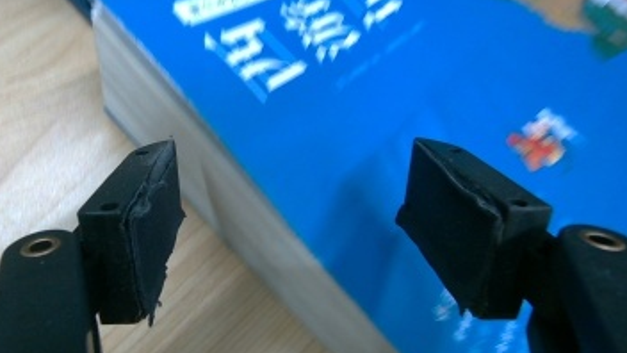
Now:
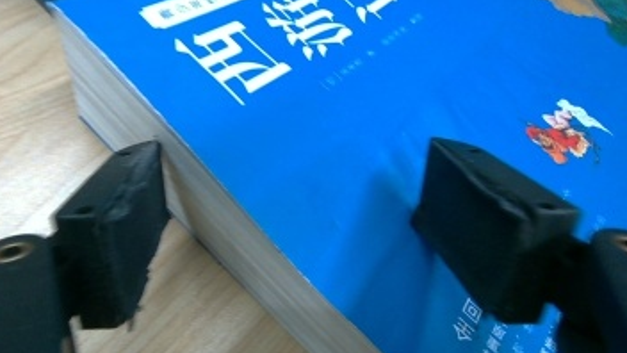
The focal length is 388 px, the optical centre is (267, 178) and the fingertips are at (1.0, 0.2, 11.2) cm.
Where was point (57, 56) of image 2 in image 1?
[82, 48]
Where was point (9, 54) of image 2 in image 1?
[37, 45]
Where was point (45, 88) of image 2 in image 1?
[71, 79]
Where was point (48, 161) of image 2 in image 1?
[78, 149]
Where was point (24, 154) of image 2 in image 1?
[55, 141]
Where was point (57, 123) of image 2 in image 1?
[84, 113]
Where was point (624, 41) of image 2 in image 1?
[607, 56]
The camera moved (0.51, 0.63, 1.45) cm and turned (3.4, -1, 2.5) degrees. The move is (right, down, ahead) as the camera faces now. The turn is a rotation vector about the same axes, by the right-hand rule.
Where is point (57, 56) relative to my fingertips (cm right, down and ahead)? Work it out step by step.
In image 1: (82, 48)
Lens distortion: small
With the camera's turn undone = (82, 48) rotated by (-3.4, 1, -2.5) degrees = (88, 82)
Parallax in x = 88 − 57 = 31 px
Pixels from centre = 88 − 267 = -179 px
Depth = (focal length × move right − pixels from centre × move ahead) / parallax = (388 × 0.51 − (-179) × 1.45) / 31 = (197.88 − (-259.55)) / 31 = 457.43 / 31 = 14.8 cm
Right of the camera = (x − centre x) × depth / focal length = (57 − 267) × 14.8 / 388 = -8.0 cm
Down from the camera = (y − centre y) × depth / focal length = (56 − 178) × 14.8 / 388 = -4.7 cm
From the fingertips = (right, down, depth) − fingertips = (-8.0, -4.7, 14.8) − (1.0, 0.2, 11.2) = (-9.0, -4.9, 3.6) cm
If I closed now, would that point be between the fingertips? no
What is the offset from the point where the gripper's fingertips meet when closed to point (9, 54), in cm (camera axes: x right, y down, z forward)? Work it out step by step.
In image 1: (37, 45)
Lens distortion: small
With the camera's turn undone = (37, 45) rotated by (-3.4, 1, -2.5) degrees = (45, 81)
Parallax in x = 45 − 9 = 36 px
Pixels from centre = 45 − 267 = -222 px
Depth = (focal length × move right − pixels from centre × move ahead) / parallax = (388 × 0.51 − (-222) × 1.45) / 36 = (197.88 − (-321.9)) / 36 = 519.78 / 36 = 14.4 cm
Right of the camera ≈ -9.7 cm
Down from the camera ≈ -4.7 cm
From the fingertips = (right, down, depth) − fingertips = (-9.7, -4.7, 14.4) − (1.0, 0.2, 11.2) = (-10.7, -4.9, 3.2) cm
If I closed now, would that point be between the fingertips? no
